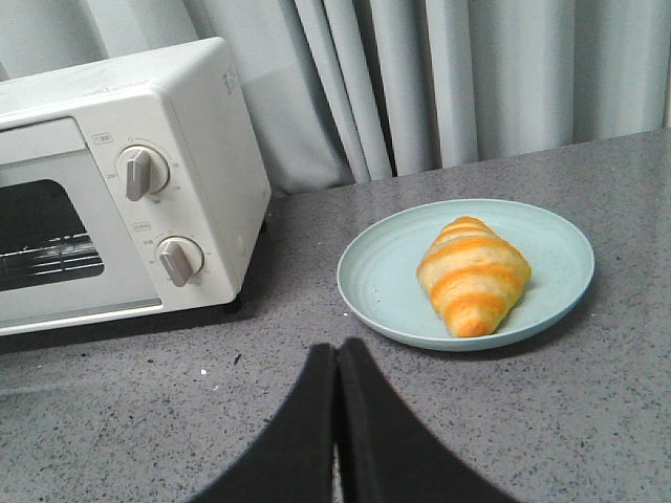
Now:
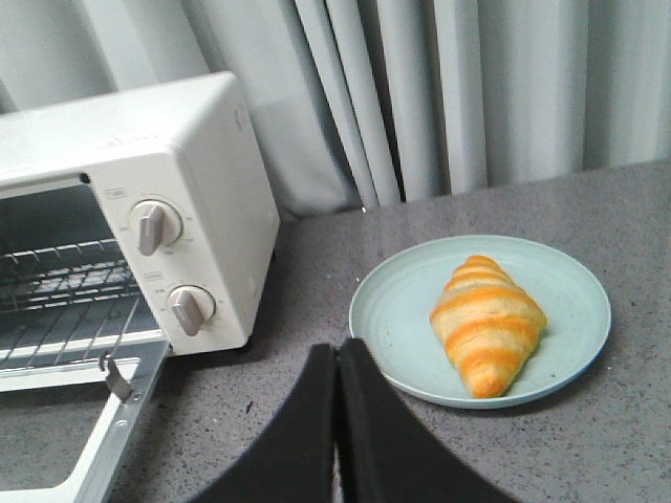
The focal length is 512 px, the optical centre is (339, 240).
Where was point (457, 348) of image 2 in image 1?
[442, 295]
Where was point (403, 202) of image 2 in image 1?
[394, 177]
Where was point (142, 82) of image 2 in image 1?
[134, 53]
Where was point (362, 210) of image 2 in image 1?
[353, 184]
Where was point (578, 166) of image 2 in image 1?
[567, 140]
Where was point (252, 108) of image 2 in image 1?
[243, 82]
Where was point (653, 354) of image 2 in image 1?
[637, 301]
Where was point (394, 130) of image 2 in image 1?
[385, 104]
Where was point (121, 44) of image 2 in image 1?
[114, 15]
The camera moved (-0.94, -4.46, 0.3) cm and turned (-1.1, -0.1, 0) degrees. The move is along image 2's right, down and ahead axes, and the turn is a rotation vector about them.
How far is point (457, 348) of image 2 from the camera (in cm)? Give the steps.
Same point in image 1: (442, 295)
Lens distortion: small
Corrected for the turn = (442, 295) rotated by (1.1, 0.1, 0) degrees = (443, 285)
Shift in y = 285 - 348 = -63 px
Pixels from centre = 285 - 240 = 45 px
Depth = (focal length · move down - pixels from centre · move ahead) / shift = (512 · (-4.46) - 45 · 0.3) / (-63) = (-2283.52 - 13.5) / (-63) = -2297.02 / (-63) = 36.5 cm
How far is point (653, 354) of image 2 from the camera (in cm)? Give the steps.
Same point in image 1: (637, 301)
Lens distortion: small
Corrected for the turn = (637, 301) rotated by (1.1, 0.1, 0) degrees = (638, 291)
Shift in y = 291 - 354 = -63 px
Pixels from centre = 291 - 240 = 51 px
Depth = (focal length · move down - pixels from centre · move ahead) / shift = (512 · (-4.46) - 51 · 0.3) / (-63) = (-2283.52 - 15.3) / (-63) = -2298.82 / (-63) = 36.5 cm
